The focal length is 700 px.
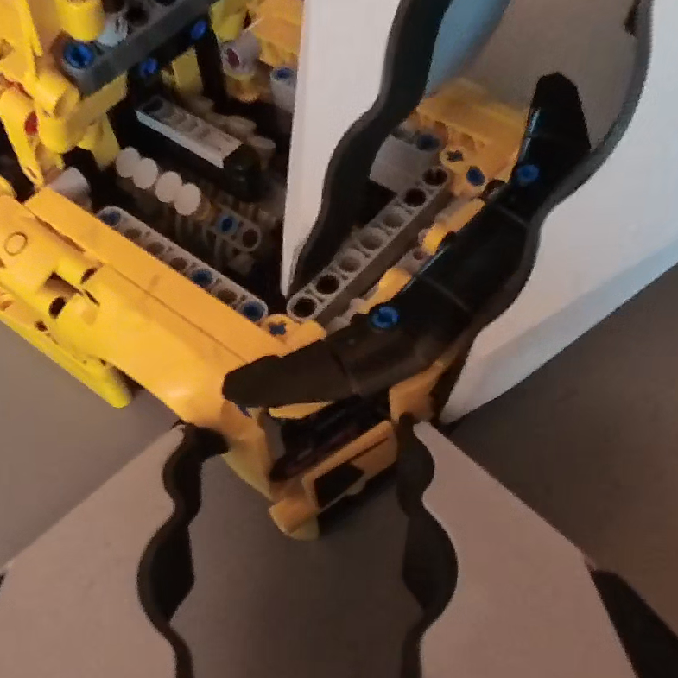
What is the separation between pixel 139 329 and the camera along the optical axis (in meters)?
0.154

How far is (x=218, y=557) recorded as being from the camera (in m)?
0.166

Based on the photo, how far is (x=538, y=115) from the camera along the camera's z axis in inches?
6.71

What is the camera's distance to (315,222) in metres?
0.147

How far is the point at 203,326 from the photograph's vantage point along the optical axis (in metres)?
0.151

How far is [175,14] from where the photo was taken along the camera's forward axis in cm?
16.5
